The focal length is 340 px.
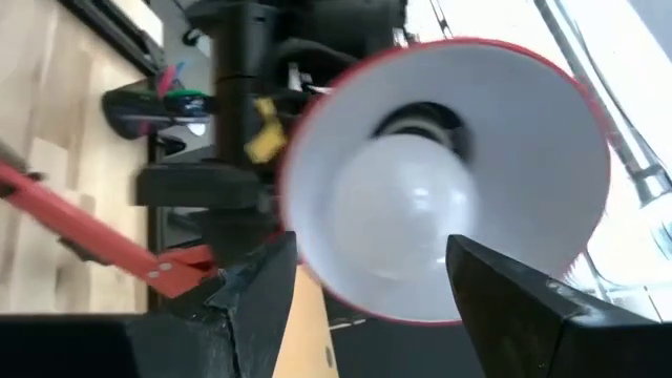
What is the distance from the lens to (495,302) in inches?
3.06

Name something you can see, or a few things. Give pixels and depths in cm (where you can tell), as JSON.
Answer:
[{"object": "pale lightbulb", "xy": [401, 225], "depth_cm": 14.3}, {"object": "white-lined shade", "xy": [546, 138]}]

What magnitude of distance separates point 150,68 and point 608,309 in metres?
0.74

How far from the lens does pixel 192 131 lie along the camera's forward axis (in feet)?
2.24

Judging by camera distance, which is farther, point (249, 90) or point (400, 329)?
point (400, 329)

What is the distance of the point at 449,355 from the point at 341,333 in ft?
1.50

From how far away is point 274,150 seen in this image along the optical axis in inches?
8.22

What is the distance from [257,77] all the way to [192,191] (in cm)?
9.8

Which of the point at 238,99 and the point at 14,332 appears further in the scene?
the point at 238,99

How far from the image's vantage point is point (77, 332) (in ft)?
0.11

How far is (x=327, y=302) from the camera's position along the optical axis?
1.52 meters

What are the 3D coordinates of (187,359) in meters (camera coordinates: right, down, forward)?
(-0.021, 0.023, 0.045)

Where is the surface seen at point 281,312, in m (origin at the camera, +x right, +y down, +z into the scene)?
(-0.015, 0.032, 0.089)

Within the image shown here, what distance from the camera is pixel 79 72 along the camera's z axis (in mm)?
482

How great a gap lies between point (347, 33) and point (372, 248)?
0.14m

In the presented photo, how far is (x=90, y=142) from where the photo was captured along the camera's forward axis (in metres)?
0.47

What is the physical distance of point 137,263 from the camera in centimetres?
23.9

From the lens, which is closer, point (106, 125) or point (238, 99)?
point (238, 99)
